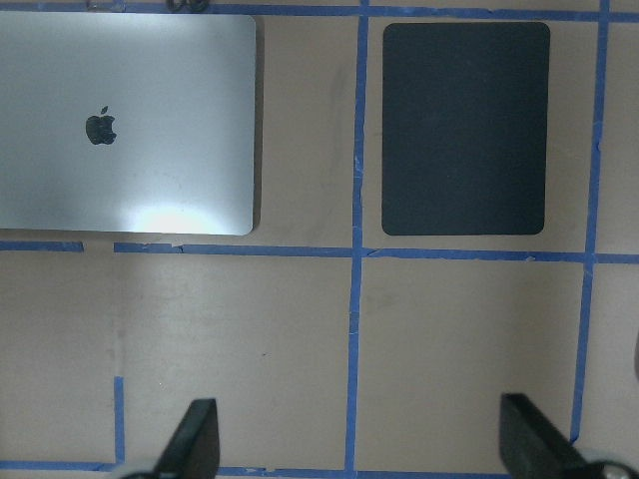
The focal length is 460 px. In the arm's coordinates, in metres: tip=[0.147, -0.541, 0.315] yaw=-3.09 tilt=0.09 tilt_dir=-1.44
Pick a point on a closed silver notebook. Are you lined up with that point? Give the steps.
Closed silver notebook: at (180, 120)
Spot straight below the gripper: (337, 289)
Gap right in the picture ≈ -0.151 m
Gap up in the picture ≈ 0.174 m
Picture right, in the arm's axes = (cos(yaw), sin(yaw)) = (cos(-3.09), sin(-3.09)) = (-0.999, -0.052)
Picture up, in the arm's axes = (-sin(yaw), cos(yaw)) = (0.052, -0.999)
Move = gap right · picture right + gap up · picture up = -0.151 · (-0.999, -0.052) + 0.174 · (0.052, -0.999) = (0.160, -0.166) m
New position = tip + move = (0.147, -0.541) + (0.160, -0.166) = (0.307, -0.707) m
Length of the move = √(0.160² + (-0.166)²) = 0.231 m
Lined up (within 0.02 m)? 0.231 ≥ 0.02, so no
